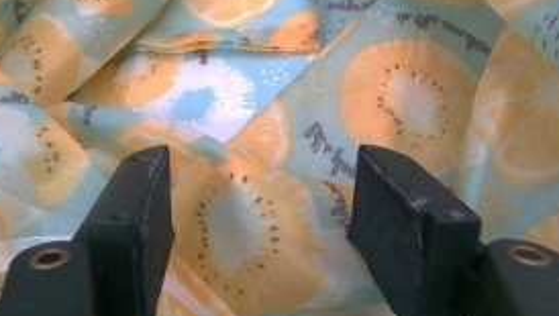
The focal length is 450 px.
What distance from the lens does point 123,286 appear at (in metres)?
0.068

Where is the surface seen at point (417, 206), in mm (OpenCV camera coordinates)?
(22, 8, 75)

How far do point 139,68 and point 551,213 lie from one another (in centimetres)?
15.5

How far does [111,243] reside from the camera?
0.066 m

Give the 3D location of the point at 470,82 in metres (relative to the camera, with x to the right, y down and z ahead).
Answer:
(0.060, -0.024, 0.146)

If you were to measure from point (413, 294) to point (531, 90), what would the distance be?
0.233 feet

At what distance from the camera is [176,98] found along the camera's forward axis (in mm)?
177

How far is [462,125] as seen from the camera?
0.141 metres

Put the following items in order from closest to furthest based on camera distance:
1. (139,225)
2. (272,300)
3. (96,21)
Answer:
(139,225), (272,300), (96,21)

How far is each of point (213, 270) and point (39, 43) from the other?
120 mm

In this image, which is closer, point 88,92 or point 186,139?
point 186,139

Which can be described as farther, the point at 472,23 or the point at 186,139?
the point at 472,23

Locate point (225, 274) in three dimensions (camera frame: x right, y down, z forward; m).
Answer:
(-0.013, 0.028, 0.107)

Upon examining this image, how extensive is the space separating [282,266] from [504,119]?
0.068 meters

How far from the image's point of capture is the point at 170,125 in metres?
0.124

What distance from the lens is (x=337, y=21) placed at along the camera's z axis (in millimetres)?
163

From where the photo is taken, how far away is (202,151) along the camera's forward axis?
10.3 cm

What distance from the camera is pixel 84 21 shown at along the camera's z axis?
17.1 cm

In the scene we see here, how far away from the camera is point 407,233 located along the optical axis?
7.8 centimetres

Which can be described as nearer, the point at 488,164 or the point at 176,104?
the point at 488,164

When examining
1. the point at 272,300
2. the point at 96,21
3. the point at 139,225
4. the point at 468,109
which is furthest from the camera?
the point at 96,21
